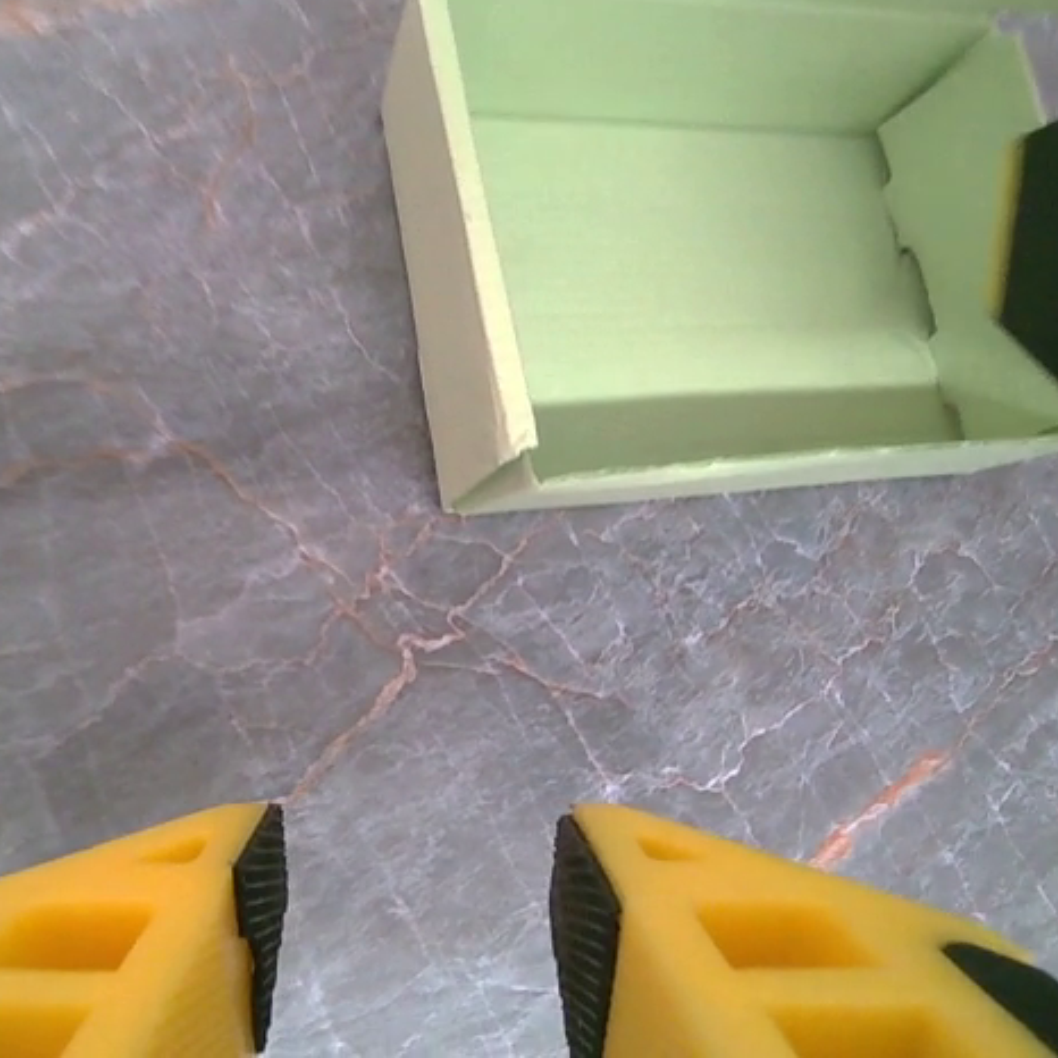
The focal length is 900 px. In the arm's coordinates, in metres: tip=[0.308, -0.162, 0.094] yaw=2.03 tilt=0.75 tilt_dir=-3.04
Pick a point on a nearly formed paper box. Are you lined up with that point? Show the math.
Nearly formed paper box: pixel (700, 196)
Where the gripper would land, going straight down: (293, 796)
Error right in the image ≈ 0.104 m
Error up in the image ≈ 0.146 m
Image right, in the arm's axes = (cos(yaw), sin(yaw)) = (cos(2.03), sin(2.03)) = (-0.443, 0.896)
Image up, in the arm's axes = (-sin(yaw), cos(yaw)) = (-0.896, -0.443)
Move = error right × image right + error up × image up = 0.104 × (-0.443, 0.896) + 0.146 × (-0.896, -0.443) = (-0.177, 0.029) m
New position = tip + move = (0.308, -0.162) + (-0.177, 0.029) = (0.131, -0.133) m
Length of the move = √((-0.177)² + 0.029²) = 0.179 m
Lined up (within 0.02 m)? 0.179 ≥ 0.02, so no
